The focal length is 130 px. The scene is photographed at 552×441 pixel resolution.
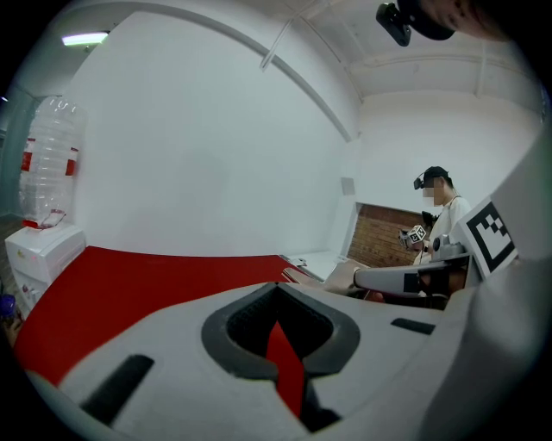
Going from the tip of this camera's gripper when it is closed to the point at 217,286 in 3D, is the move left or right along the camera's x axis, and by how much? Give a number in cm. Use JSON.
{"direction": "left", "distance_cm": 24.2}

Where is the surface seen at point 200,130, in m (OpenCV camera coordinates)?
(-0.361, -0.427, 0.495)

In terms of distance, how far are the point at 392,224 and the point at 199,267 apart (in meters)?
1.927

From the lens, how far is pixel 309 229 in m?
1.199

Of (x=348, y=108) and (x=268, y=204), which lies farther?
(x=348, y=108)

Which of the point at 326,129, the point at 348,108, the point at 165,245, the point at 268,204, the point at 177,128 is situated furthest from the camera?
the point at 348,108

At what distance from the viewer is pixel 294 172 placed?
928 mm

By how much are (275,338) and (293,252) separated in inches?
33.13

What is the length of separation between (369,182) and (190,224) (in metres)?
1.789

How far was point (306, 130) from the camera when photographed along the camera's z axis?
3.009 ft

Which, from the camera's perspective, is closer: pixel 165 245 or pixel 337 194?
pixel 165 245

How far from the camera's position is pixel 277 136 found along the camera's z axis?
2.521 ft

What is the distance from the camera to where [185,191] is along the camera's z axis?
526 millimetres

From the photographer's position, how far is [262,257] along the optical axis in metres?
0.877

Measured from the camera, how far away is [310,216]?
1172mm

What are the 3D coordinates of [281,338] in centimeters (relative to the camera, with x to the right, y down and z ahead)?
(1.5, 34.3, 30.0)

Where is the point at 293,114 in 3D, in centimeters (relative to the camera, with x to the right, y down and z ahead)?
(12.6, -77.7, 80.3)

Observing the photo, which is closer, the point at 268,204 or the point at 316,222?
the point at 268,204

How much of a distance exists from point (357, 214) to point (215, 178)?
168.6cm

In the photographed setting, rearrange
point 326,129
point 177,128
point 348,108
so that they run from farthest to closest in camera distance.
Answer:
point 348,108, point 326,129, point 177,128

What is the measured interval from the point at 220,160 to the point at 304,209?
0.745 meters

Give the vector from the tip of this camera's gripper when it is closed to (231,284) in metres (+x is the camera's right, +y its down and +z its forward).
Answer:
(-0.197, 0.220, 0.390)

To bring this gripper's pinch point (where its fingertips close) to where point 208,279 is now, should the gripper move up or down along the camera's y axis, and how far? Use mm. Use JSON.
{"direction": "down", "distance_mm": 196}

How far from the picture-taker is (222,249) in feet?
2.319

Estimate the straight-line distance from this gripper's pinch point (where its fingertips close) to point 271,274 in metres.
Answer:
0.619

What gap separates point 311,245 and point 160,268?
1208 millimetres

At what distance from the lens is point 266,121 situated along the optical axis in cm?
69.6
